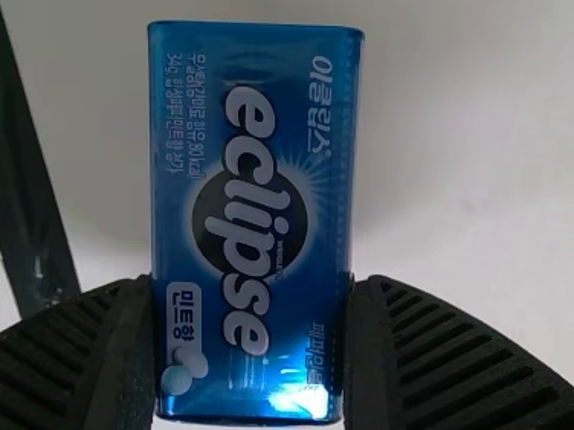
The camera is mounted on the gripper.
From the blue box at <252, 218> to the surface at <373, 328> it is 3 cm.
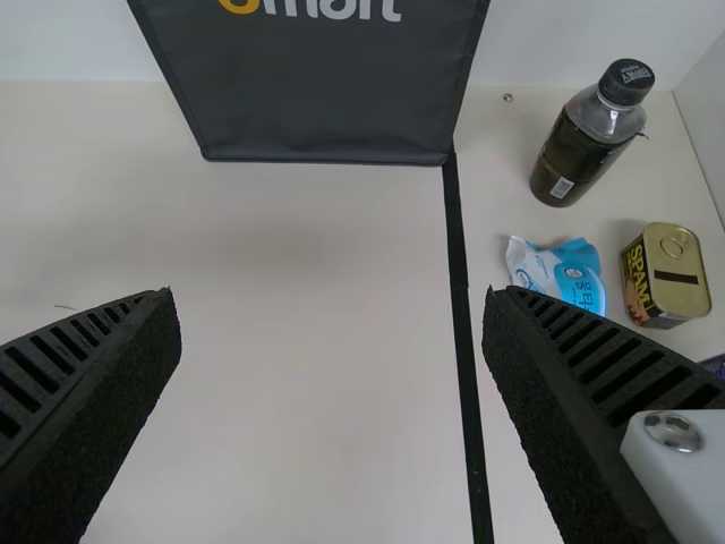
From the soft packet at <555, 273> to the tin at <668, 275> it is 12 cm.
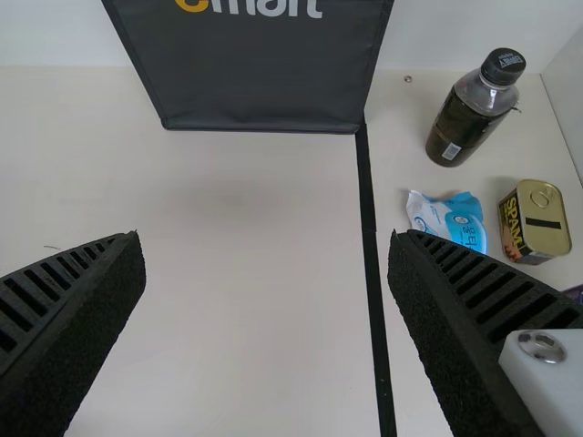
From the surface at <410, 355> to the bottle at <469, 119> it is 29 cm.
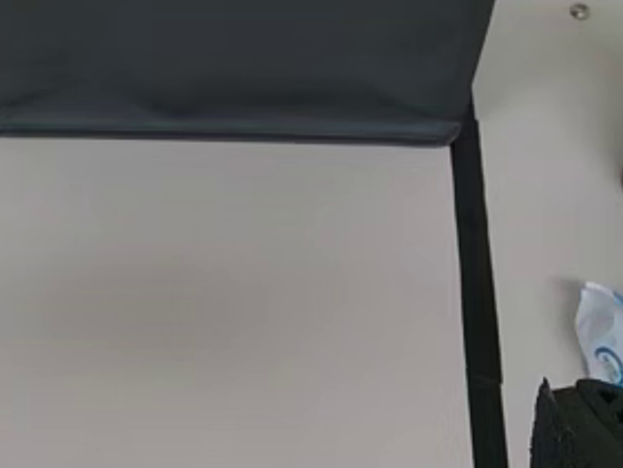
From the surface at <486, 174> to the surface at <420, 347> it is 13 cm.
